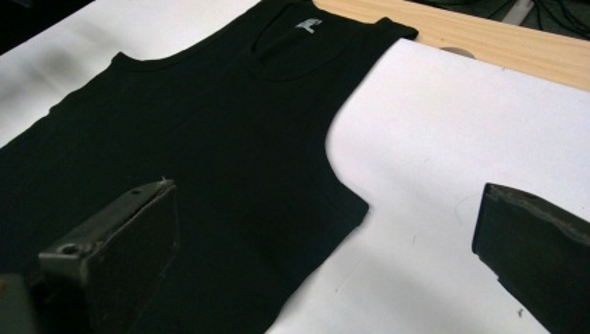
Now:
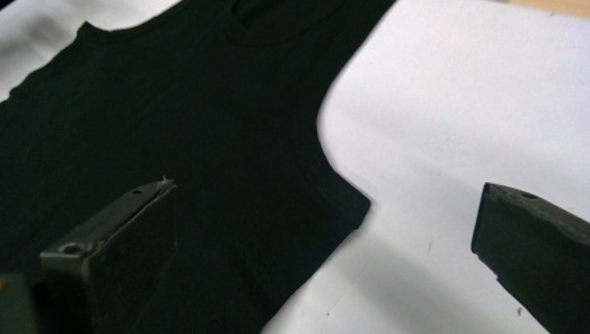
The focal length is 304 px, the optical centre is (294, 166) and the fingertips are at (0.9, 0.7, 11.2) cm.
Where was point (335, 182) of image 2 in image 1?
[340, 190]
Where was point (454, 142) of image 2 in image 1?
[432, 162]
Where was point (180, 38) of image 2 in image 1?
[206, 70]
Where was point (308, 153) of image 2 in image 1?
[318, 167]
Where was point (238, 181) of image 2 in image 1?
[261, 188]
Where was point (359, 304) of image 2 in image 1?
[361, 282]
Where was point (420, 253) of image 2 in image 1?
[409, 246]
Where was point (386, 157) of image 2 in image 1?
[379, 172]
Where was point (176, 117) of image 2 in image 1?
[206, 136]
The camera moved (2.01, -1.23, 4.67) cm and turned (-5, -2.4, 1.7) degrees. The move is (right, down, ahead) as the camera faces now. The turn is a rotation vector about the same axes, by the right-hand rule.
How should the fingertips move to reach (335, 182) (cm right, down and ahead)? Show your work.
In image 1: (340, 190)
Lens distortion: small
With the camera's turn undone = (340, 190) rotated by (5, 2.4, -1.7) degrees = (353, 162)
Disparity in y = 162 − 182 = -20 px
Pixels from centre = 162 − 166 = -4 px
Depth = (focal length × move down − pixels from centre × move ahead) / disparity = (304 × (-1.23) − (-4) × 4.67) / (-20) = (-373.92 − (-18.68)) / (-20) = -355.24 / (-20) = 17.8 cm
Right of the camera = (x − centre x) × depth / focal length = (335 − 294) × 17.8 / 304 = 2.4 cm
Down from the camera = (y − centre y) × depth / focal length = (182 − 166) × 17.8 / 304 = 0.9 cm
From the fingertips = (right, down, depth) − fingertips = (2.4, 0.9, 17.8) − (0.9, 0.7, 11.2) = (1.5, 0.2, 6.6) cm
If I closed now, would that point be between the fingertips? no
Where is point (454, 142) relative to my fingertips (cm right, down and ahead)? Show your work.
In image 1: (432, 162)
Lens distortion: small, but the shift is too small to rely on once the turn is undone
Estimated depth ≈ 17.6 cm
Right of the camera = (x − centre x) × depth / focal length = (454 − 294) × 17.6 / 304 = 9.3 cm
Down from the camera = (y − centre y) × depth / focal length = (142 − 166) × 17.6 / 304 = -1.4 cm
From the fingertips = (right, down, depth) − fingertips = (9.3, -1.4, 17.6) − (0.9, 0.7, 11.2) = (8.4, -2.1, 6.4) cm
If I closed now, would that point be between the fingertips? no
